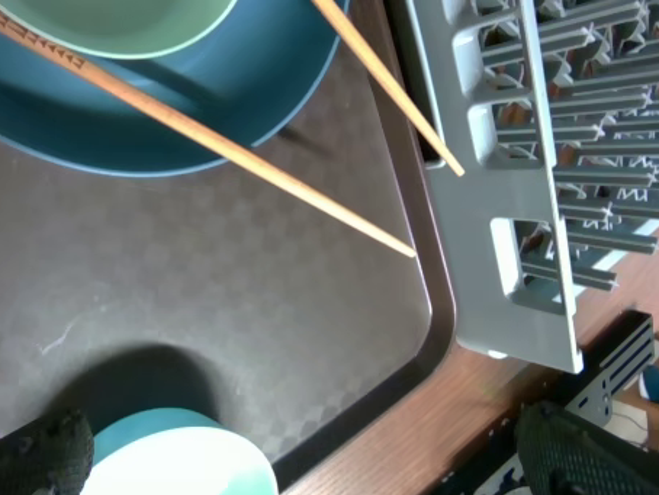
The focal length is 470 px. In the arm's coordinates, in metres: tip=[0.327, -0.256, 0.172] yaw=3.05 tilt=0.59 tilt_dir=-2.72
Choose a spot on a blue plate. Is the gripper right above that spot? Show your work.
Blue plate: at (241, 80)
Going straight down, the gripper lands at: (127, 271)
Error right in the picture ≈ 0.054 m
Error up in the picture ≈ 0.097 m
Picture right, in the arm's axes = (cos(yaw), sin(yaw)) = (cos(3.05), sin(3.05)) = (-0.996, 0.091)
Picture up, in the arm's axes = (-sin(yaw), cos(yaw)) = (-0.091, -0.996)
Move = error right · picture right + error up · picture up = 0.054 · (-0.996, 0.091) + 0.097 · (-0.091, -0.996) = (-0.063, -0.092) m
Target = tip + move = (0.327, -0.256) + (-0.063, -0.092) = (0.264, -0.348) m
Distance to move = √((-0.063)² + (-0.092)²) = 0.112 m
Lined up (within 0.02 m)? 0.112 ≥ 0.02, so no
